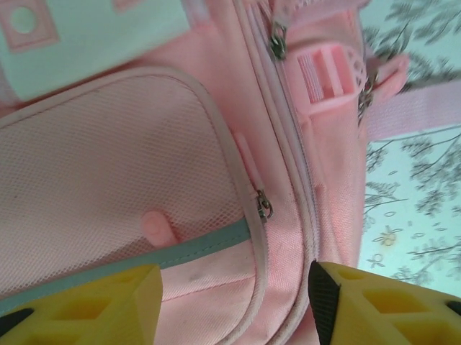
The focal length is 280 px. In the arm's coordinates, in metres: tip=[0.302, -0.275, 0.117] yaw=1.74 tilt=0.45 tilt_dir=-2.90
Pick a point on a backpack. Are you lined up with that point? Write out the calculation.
Backpack: at (186, 136)
Going straight down, the gripper lands at: (240, 248)
Error right in the image ≈ -0.025 m
Error up in the image ≈ 0.052 m
Image right, in the arm's axes = (cos(yaw), sin(yaw)) = (cos(1.74), sin(1.74)) = (-0.168, 0.986)
Image up, in the arm's axes = (-sin(yaw), cos(yaw)) = (-0.986, -0.168)
Move = error right · image right + error up · image up = -0.025 · (-0.168, 0.986) + 0.052 · (-0.986, -0.168) = (-0.047, -0.033) m
Goal = tip + move = (0.302, -0.275) + (-0.047, -0.033) = (0.255, -0.308) m
Distance to move = √((-0.047)² + (-0.033)²) = 0.057 m
Lined up (within 0.02 m)? 0.057 ≥ 0.02, so no
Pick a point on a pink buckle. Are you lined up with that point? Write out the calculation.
Pink buckle: at (325, 72)
Going straight down, the gripper lands at: (240, 248)
Error right in the image ≈ 0.044 m
Error up in the image ≈ 0.084 m
Image right, in the arm's axes = (cos(yaw), sin(yaw)) = (cos(1.74), sin(1.74)) = (-0.168, 0.986)
Image up, in the arm's axes = (-sin(yaw), cos(yaw)) = (-0.986, -0.168)
Move = error right · image right + error up · image up = 0.044 · (-0.168, 0.986) + 0.084 · (-0.986, -0.168) = (-0.090, 0.029) m
Goal = tip + move = (0.302, -0.275) + (-0.090, 0.029) = (0.212, -0.246) m
Distance to move = √((-0.090)² + 0.029²) = 0.095 m
Lined up (within 0.02 m)? 0.095 ≥ 0.02, so no
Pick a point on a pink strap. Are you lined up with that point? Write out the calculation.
Pink strap: at (431, 107)
Going straight down, the gripper lands at: (240, 248)
Error right in the image ≈ 0.123 m
Error up in the image ≈ 0.074 m
Image right, in the arm's axes = (cos(yaw), sin(yaw)) = (cos(1.74), sin(1.74)) = (-0.168, 0.986)
Image up, in the arm's axes = (-sin(yaw), cos(yaw)) = (-0.986, -0.168)
Move = error right · image right + error up · image up = 0.123 · (-0.168, 0.986) + 0.074 · (-0.986, -0.168) = (-0.094, 0.109) m
Goal = tip + move = (0.302, -0.275) + (-0.094, 0.109) = (0.208, -0.166) m
Distance to move = √((-0.094)² + 0.109²) = 0.144 m
Lined up (within 0.02 m)? 0.144 ≥ 0.02, so no
